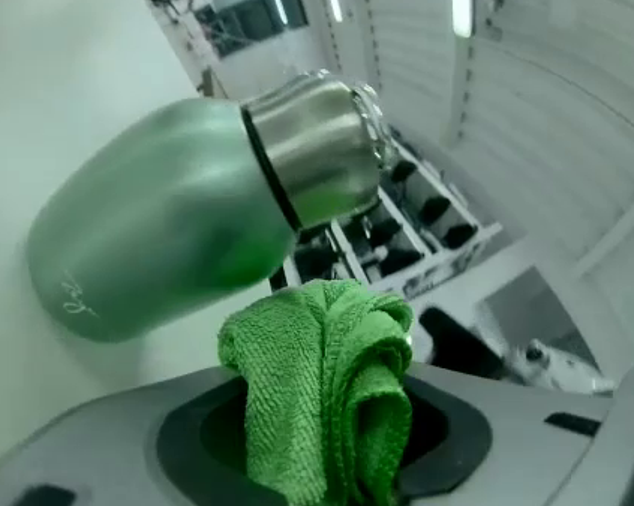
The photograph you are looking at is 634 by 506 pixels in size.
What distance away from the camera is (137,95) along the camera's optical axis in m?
0.17

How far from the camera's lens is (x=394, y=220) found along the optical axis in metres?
1.44

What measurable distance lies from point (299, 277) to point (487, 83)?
8.193 ft

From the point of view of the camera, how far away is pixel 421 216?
58.24 inches

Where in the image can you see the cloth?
(321,397)

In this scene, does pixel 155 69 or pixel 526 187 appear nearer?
pixel 155 69

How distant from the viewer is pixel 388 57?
265.6 cm

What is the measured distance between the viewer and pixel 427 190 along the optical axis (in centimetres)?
163.6

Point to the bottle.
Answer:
(158, 234)

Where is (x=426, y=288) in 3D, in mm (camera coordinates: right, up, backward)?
(848, -280, -1660)

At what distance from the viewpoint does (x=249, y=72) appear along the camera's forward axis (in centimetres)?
382.0

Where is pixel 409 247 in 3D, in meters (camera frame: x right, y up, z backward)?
(0.598, 0.031, -1.401)

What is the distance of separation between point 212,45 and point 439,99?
4.59m

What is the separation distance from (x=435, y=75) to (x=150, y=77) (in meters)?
3.13

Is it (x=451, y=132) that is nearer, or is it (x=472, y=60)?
(x=472, y=60)

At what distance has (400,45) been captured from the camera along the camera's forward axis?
7.466ft

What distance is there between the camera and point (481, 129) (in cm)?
190.7

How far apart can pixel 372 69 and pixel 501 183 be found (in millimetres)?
2834

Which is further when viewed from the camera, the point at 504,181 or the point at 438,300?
the point at 504,181
